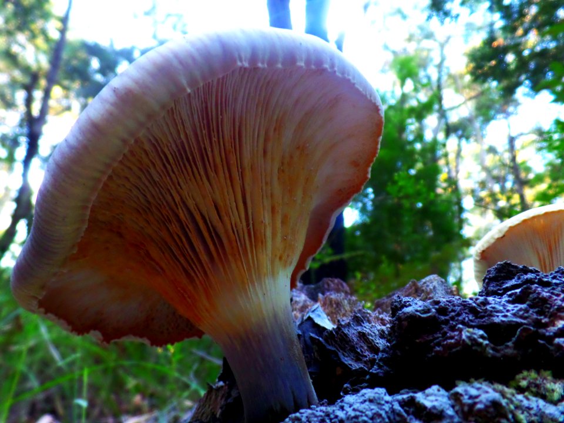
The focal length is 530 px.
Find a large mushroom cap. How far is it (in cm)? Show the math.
Location: (197, 185)
Edge pixels: (29, 308), (352, 67)
Span in pixels = √((352 - 29)² + (308 - 67)²) = 403 px
True span ≈ 12.0 cm
Distance from the camera = focal length × true span / span in pixels = 530 × 12.0 / 403 = 15.8 cm
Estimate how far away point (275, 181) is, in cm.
16.2
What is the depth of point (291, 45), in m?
0.141
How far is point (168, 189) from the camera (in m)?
0.154
